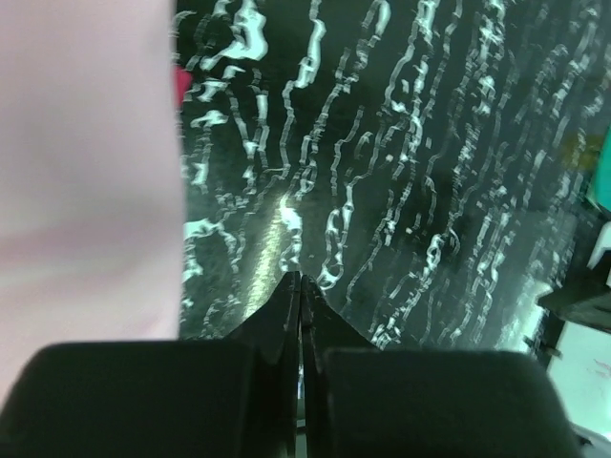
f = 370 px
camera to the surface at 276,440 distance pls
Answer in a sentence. The surface at 276,440 lies at roughly 7.0 cm from the camera.
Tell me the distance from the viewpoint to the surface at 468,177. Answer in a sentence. The surface at 468,177 has a depth from the camera of 45.0 cm.
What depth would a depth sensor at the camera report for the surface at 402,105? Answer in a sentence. In camera coordinates, the surface at 402,105 has a depth of 35.4 cm.
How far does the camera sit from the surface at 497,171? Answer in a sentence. The surface at 497,171 has a depth from the camera of 48.6 cm.
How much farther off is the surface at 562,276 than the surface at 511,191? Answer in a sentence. Depth-wise, the surface at 562,276 exceeds the surface at 511,191 by 21.3 cm.
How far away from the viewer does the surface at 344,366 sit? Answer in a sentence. The picture puts the surface at 344,366 at a depth of 3.7 cm.
